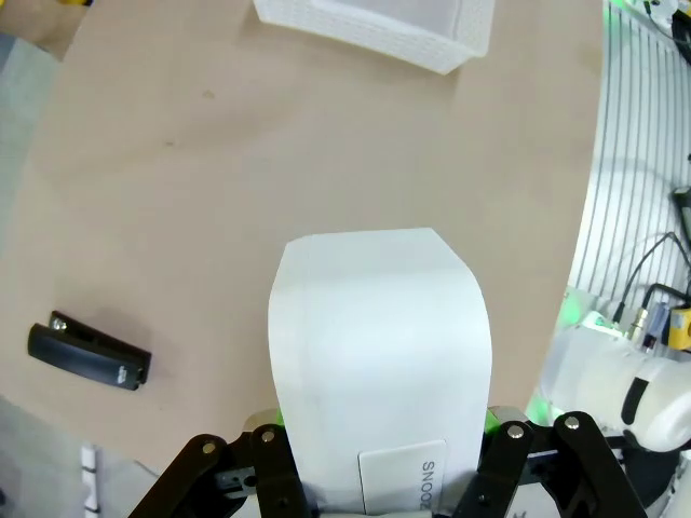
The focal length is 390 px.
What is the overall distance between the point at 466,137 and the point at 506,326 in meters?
0.198

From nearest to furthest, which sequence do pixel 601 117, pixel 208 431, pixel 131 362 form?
pixel 131 362 → pixel 208 431 → pixel 601 117

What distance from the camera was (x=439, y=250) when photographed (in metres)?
0.101

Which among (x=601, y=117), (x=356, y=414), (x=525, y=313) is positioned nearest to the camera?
(x=356, y=414)

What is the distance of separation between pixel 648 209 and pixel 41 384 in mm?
957

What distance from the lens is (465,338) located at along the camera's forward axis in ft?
0.270

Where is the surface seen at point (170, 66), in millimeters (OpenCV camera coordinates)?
(-177, -205, 308)

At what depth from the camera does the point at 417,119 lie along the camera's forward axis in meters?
0.352

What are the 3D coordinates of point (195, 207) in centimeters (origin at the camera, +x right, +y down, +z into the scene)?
(-14.1, -6.4, 32.7)

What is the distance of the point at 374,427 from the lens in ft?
0.271

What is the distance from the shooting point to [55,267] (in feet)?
1.006

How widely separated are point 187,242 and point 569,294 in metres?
0.532

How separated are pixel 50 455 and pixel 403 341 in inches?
68.52

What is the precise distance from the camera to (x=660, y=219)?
0.583m

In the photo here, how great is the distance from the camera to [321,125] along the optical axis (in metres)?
0.338

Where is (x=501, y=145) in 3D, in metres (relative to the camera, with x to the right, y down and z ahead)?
(0.153, -0.138, 0.368)

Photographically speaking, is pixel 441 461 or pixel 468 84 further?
pixel 468 84

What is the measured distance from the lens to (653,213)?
1.903 ft

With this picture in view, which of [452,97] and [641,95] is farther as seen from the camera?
[641,95]

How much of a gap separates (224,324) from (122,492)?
1.405m

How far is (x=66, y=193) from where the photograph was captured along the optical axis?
302 millimetres

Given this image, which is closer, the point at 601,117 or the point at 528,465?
the point at 528,465

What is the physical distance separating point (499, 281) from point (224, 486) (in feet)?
1.128
